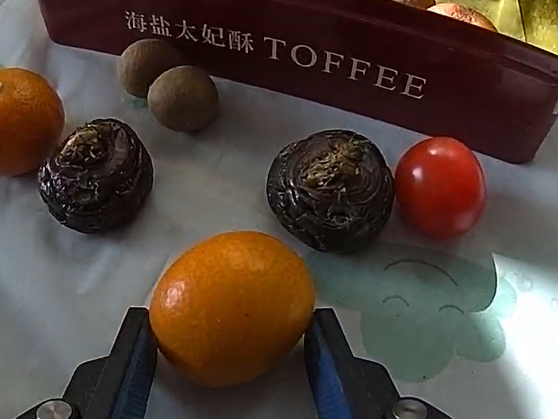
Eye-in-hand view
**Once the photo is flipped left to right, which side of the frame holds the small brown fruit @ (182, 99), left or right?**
Right

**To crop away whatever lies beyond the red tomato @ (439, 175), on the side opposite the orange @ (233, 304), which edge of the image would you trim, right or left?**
Right

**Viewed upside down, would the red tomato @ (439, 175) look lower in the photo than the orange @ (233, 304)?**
Yes

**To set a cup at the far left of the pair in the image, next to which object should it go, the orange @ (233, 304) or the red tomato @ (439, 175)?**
The orange

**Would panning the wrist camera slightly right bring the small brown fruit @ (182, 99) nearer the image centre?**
No

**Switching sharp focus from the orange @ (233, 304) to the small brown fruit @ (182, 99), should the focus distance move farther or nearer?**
Farther

